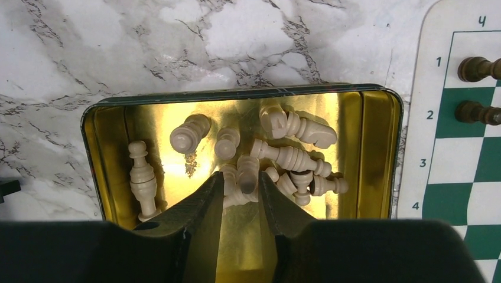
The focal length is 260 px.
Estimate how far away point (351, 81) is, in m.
0.180
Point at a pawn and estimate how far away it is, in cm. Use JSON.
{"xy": [188, 134], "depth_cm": 13.9}
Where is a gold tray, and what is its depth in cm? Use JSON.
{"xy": [359, 108], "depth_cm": 18.1}
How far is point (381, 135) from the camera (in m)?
0.151
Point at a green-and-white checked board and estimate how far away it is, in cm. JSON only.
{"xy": [451, 174], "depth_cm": 19.8}
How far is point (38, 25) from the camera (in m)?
0.168
